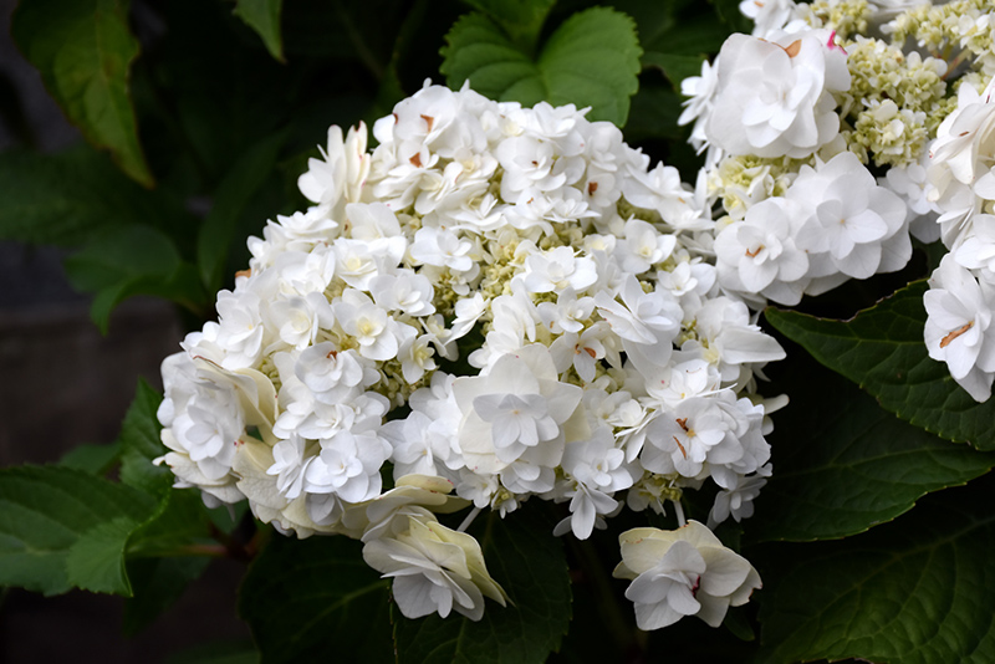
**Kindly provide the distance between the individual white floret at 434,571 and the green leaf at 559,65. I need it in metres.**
My estimate is 0.190 m.

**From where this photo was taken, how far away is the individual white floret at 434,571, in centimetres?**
I'd estimate 30.8 cm.

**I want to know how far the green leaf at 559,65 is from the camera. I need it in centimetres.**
Around 41.2 cm.

